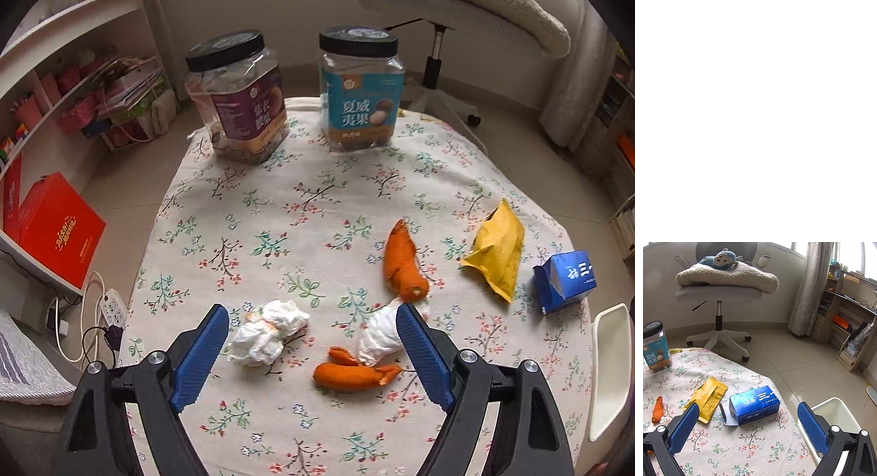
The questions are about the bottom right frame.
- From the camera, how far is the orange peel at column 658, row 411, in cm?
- 22.1cm
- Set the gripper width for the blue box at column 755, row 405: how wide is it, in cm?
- 7.1cm
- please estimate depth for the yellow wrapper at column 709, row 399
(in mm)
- 282mm
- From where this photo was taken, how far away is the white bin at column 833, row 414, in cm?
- 35.1cm
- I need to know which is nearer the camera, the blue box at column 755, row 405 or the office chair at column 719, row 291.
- the blue box
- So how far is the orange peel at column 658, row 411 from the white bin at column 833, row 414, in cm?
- 56.0cm
